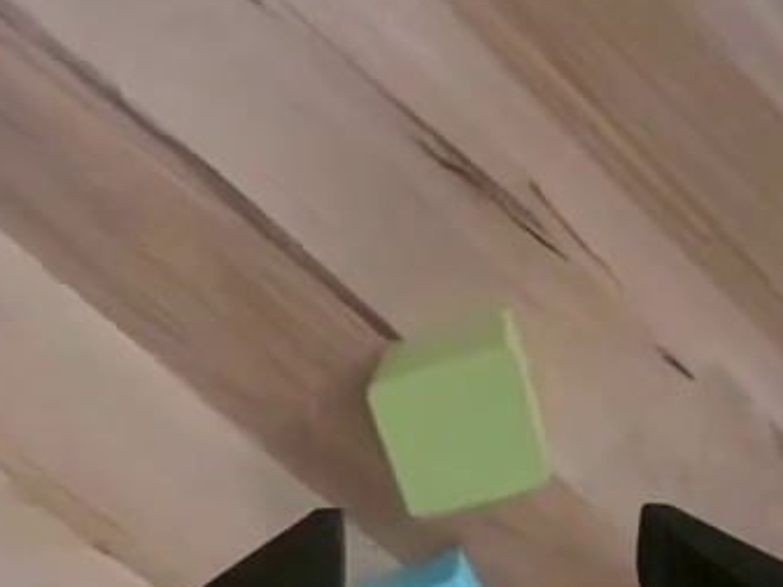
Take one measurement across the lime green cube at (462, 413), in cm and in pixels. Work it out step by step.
Physical size: about 3.2 cm
Edges: (381, 438), (537, 391)
Size in pixels = sqrt((537 - 381)^2 + (438 - 391)^2) = 163 px
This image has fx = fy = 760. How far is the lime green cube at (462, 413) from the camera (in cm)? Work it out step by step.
Distance from the camera = focal length * physical size / size in pixels = 760 * 3.2 / 163 = 14.9 cm
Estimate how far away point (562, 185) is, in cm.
15.9
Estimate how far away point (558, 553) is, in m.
0.189
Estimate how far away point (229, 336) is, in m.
0.174
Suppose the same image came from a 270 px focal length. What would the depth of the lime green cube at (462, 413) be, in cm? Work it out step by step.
Distance from the camera = focal length * physical size / size in pixels = 270 * 3.2 / 163 = 5.3 cm
